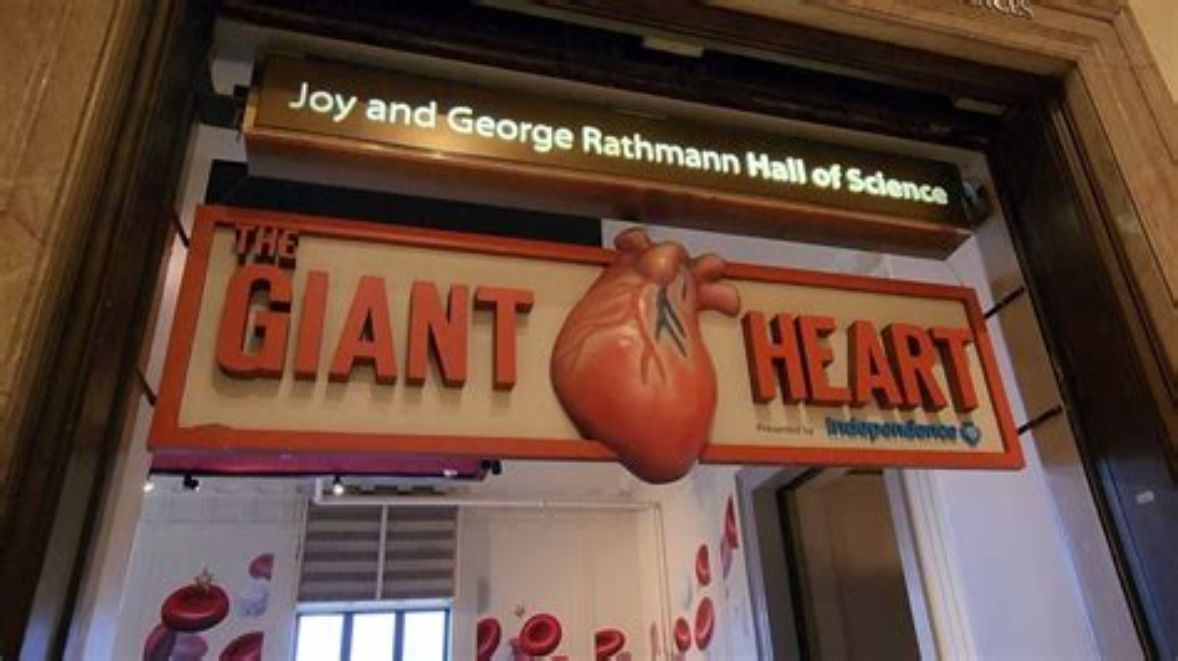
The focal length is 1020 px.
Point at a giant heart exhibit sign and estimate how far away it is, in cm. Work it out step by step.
Pixel: (560, 356)
Edges: (172, 334), (1000, 386)
Size in the image = √((1000 - 172)² + (386 - 334)²) = 830 px
Actual size ≈ 234.7 cm
Distance = focal length × actual size / size in the image = 1020 × 234.7 / 830 = 288.4 cm
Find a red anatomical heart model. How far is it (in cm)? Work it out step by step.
Pixel: (644, 356)
Edges: (634, 473), (644, 232)
Size in the image = √((644 - 634)² + (473 - 232)²) = 241 px
Actual size ≈ 68.1 cm
Distance = focal length × actual size / size in the image = 1020 × 68.1 / 241 = 288.2 cm
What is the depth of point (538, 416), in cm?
283.5
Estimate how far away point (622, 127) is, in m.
3.25
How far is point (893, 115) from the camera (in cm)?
360.4
